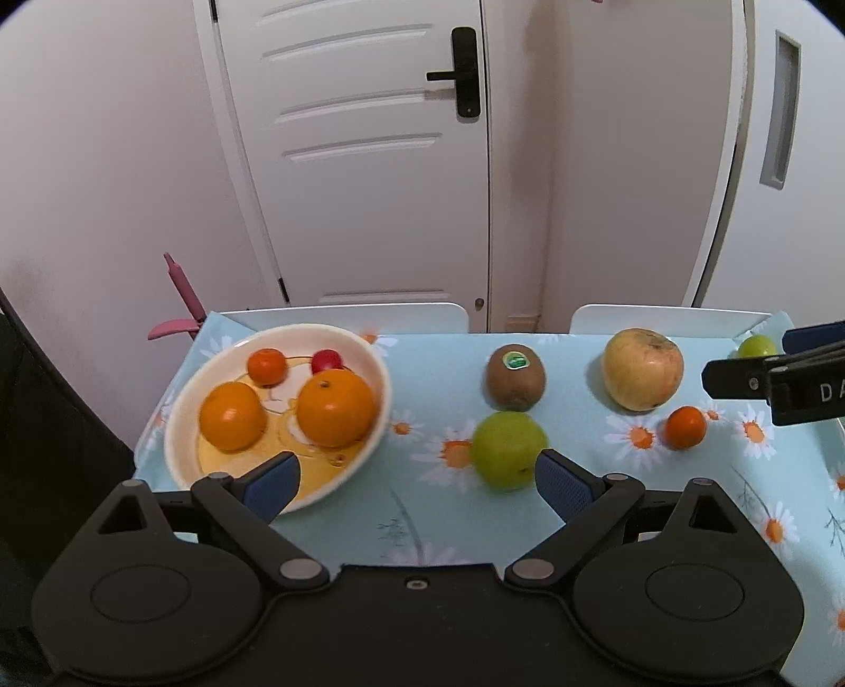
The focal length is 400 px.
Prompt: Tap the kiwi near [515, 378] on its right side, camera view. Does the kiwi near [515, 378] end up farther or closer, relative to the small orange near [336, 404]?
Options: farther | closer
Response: closer

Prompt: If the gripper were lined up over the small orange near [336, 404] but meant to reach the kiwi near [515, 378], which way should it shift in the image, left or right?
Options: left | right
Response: right

